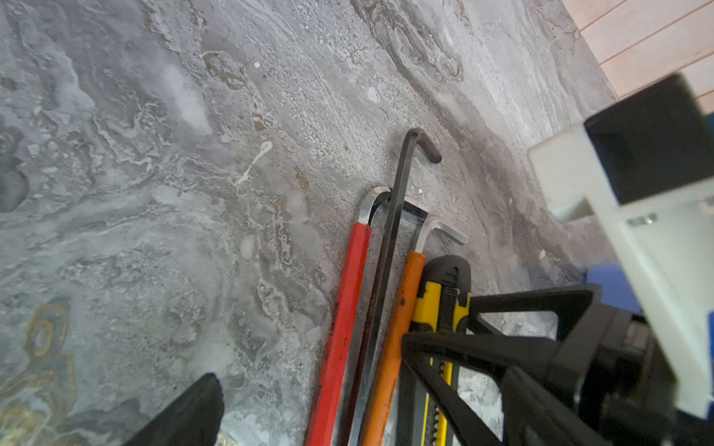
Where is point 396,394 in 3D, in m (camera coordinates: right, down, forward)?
(0.023, 0.095, 0.169)

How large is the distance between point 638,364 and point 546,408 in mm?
49

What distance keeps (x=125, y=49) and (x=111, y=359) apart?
123 millimetres

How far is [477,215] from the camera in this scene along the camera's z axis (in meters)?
0.235

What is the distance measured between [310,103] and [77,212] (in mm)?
118

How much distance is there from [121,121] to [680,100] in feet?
0.654

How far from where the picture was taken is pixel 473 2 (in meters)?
0.287

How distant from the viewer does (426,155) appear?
213mm

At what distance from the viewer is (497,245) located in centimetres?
24.2

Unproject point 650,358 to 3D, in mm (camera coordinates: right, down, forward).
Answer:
(99, 43, 94)

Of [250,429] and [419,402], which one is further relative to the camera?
[419,402]

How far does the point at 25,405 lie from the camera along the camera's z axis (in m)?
0.098

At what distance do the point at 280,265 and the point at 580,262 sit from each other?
1.094 ft

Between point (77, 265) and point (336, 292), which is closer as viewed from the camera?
point (77, 265)

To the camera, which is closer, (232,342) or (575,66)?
(232,342)

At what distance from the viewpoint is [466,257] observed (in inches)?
8.68

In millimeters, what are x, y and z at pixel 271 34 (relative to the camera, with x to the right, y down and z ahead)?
(-50, -102, 167)

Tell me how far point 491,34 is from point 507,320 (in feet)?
0.875

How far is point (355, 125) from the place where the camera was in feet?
0.612

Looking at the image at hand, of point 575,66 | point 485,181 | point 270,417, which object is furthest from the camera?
point 575,66

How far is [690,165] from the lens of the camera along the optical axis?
0.081 metres

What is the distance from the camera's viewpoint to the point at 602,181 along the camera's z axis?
0.096m

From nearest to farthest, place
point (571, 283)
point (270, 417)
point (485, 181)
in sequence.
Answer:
point (270, 417) → point (485, 181) → point (571, 283)
